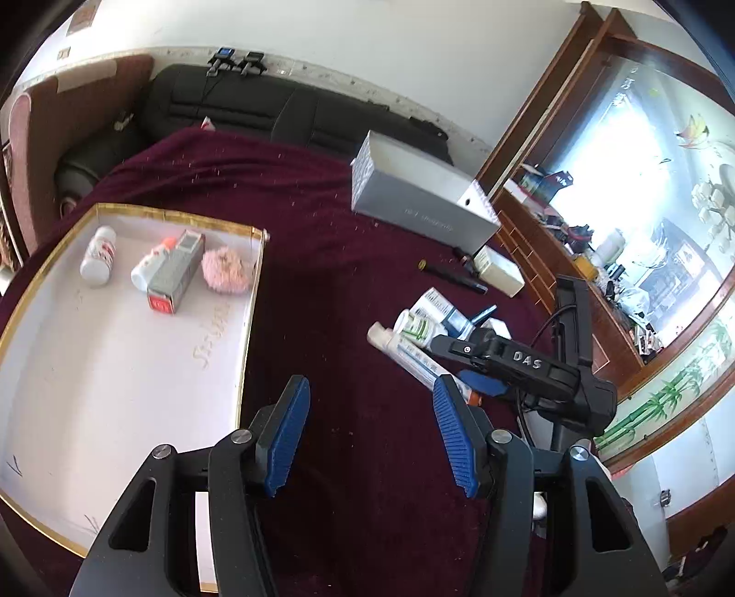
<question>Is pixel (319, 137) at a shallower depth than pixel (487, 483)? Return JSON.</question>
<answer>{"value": false}</answer>
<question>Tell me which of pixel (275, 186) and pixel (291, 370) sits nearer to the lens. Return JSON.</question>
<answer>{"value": "pixel (291, 370)"}</answer>
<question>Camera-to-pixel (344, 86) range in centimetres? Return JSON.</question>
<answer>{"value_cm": 121.3}</answer>
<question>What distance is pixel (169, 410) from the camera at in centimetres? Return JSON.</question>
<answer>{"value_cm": 16.1}</answer>
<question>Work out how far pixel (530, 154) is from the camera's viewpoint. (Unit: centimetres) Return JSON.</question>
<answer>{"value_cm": 118.1}</answer>
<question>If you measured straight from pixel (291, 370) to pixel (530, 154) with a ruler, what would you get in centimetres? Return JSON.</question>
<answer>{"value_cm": 161.4}</answer>
